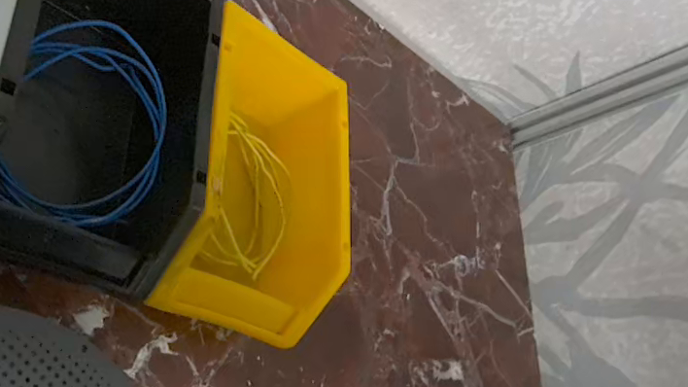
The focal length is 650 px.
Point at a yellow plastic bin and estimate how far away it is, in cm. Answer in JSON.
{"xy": [276, 88], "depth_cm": 48.2}
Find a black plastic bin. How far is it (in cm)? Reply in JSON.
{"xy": [69, 133], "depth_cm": 40.0}
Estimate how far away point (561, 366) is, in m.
0.796
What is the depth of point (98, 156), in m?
0.411
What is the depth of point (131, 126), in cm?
43.2
